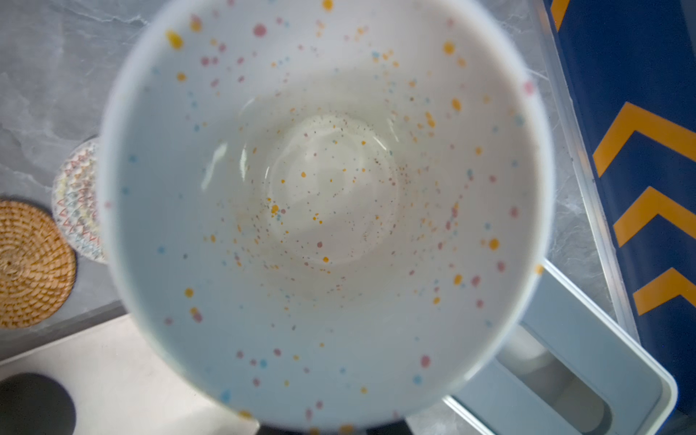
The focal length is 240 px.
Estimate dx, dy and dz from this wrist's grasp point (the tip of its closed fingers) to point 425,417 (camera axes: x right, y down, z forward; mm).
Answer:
(87, 143, 150)

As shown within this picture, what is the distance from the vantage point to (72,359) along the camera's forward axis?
0.729ft

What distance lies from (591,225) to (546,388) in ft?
0.51

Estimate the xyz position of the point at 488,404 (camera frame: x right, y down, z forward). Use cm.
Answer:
(11.2, 13.6, 18.3)

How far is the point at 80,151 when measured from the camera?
21.4 cm

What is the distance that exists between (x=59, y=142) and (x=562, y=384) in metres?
0.46

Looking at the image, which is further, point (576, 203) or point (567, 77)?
point (567, 77)

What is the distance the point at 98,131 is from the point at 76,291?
0.455ft

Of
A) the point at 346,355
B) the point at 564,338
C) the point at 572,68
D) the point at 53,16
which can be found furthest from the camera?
the point at 572,68

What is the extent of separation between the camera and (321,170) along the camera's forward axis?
0.435ft

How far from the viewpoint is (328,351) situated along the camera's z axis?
0.07m

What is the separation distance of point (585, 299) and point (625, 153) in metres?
0.18

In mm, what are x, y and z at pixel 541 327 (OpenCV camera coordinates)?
(152, 83, 184)

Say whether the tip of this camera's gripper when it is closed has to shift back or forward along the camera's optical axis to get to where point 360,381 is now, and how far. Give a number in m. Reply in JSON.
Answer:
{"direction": "back", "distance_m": 0.031}

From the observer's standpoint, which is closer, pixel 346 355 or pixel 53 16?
pixel 346 355

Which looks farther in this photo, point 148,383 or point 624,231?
point 624,231

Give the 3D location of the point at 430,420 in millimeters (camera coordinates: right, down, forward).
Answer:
(90, 197, 244)

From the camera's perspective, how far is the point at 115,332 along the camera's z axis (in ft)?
0.73

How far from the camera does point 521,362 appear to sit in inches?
7.31

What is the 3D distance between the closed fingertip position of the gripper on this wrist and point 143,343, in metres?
0.23

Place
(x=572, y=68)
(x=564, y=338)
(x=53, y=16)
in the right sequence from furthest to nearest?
(x=572, y=68) → (x=53, y=16) → (x=564, y=338)

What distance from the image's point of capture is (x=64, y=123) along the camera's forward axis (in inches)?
8.56

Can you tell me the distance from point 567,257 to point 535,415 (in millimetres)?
138

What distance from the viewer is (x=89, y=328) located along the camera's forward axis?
21.6 centimetres

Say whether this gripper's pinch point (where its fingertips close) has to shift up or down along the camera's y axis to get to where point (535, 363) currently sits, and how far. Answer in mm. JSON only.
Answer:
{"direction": "down", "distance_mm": 59}

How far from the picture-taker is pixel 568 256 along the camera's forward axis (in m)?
0.24

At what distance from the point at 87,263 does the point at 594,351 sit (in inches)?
16.98
